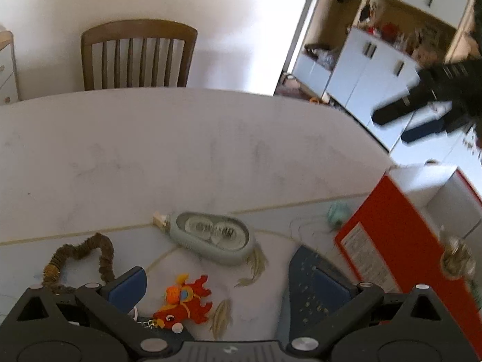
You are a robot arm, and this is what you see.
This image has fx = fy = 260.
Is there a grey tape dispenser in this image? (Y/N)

Y

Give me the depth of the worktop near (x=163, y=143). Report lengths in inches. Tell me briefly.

Close to 13.1 in.

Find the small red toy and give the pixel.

(x=182, y=305)

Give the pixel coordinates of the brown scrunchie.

(x=76, y=255)

